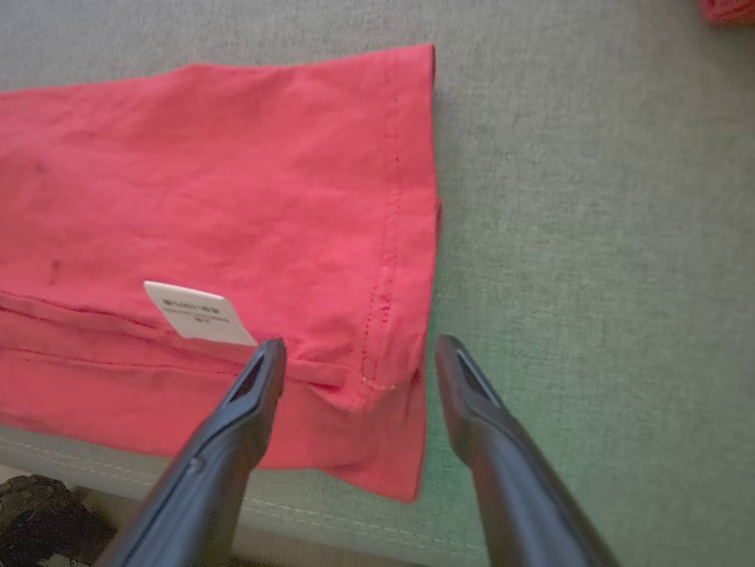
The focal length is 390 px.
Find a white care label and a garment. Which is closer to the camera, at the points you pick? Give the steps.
White care label: pixel (200, 313), depth ≈ 11.4 cm
Garment: pixel (231, 182), depth ≈ 14.4 cm
Compare the depths: 11.4 < 14.4
Closer to the camera: white care label
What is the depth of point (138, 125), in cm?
15.6
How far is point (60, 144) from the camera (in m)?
0.163
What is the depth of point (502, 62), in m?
0.143
